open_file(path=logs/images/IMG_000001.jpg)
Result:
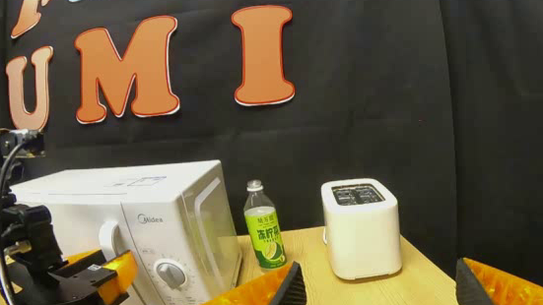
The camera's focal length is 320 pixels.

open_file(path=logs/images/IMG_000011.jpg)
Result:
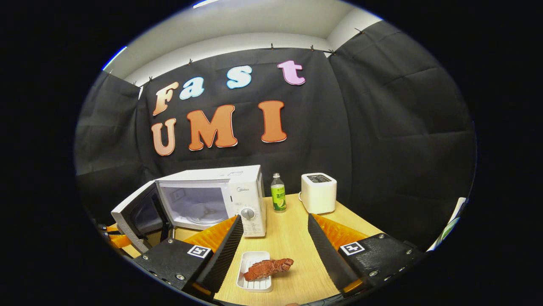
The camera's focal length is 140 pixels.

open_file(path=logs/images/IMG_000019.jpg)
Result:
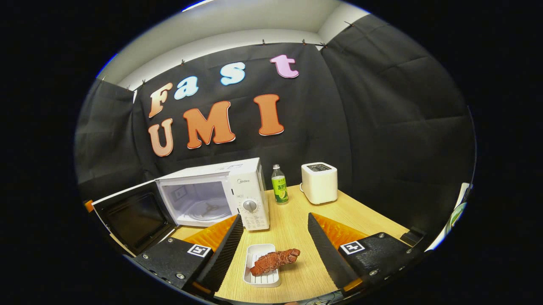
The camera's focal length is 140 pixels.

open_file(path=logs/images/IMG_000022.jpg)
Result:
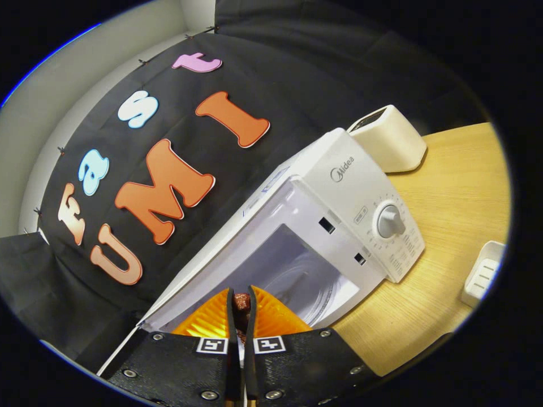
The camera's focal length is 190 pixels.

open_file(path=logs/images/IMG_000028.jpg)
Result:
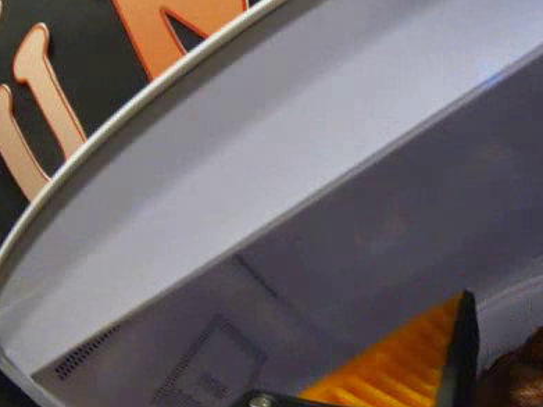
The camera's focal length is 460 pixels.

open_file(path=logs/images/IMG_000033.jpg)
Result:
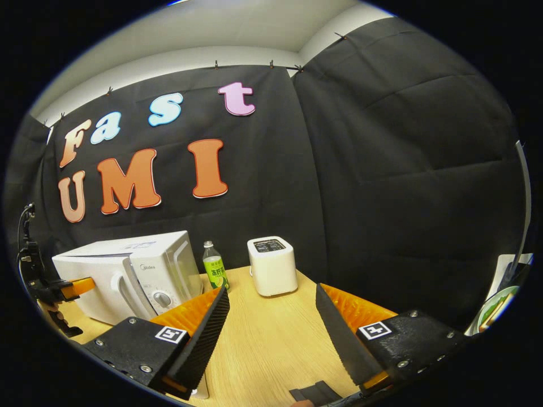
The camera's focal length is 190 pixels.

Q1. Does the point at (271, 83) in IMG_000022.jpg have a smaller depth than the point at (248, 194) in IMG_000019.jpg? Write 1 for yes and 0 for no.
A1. 0

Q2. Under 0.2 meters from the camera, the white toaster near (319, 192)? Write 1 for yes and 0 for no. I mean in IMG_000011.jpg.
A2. 0

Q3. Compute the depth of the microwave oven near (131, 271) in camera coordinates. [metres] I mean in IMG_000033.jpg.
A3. 0.269 meters

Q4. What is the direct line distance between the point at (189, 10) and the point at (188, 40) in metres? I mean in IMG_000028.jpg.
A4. 0.045 meters

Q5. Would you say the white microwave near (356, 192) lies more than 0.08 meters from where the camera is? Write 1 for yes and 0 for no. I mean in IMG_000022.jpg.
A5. 1

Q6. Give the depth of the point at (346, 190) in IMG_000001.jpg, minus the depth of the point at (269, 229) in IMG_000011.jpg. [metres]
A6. 0.151 meters

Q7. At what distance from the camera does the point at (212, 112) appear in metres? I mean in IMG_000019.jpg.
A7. 0.842 meters

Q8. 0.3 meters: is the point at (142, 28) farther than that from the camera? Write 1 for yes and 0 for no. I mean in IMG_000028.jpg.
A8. 1

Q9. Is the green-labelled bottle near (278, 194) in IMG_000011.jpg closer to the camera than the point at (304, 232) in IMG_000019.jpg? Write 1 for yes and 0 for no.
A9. 0

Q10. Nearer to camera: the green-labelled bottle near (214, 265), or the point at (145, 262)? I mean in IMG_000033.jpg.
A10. the point at (145, 262)

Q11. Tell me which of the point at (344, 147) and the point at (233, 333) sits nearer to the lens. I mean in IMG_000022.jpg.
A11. the point at (233, 333)

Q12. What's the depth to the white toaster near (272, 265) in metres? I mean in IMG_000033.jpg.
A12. 0.471 meters

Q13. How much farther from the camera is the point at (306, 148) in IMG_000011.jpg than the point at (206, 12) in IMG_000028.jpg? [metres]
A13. 0.394 meters

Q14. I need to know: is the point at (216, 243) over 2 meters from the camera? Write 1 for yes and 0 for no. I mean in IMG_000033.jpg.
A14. 0

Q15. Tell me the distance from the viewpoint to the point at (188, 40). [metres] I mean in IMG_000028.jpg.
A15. 0.567 meters

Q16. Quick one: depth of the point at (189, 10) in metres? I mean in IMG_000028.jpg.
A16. 0.554 meters

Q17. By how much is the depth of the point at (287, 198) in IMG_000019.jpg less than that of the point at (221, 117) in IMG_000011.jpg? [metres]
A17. 0.259 meters

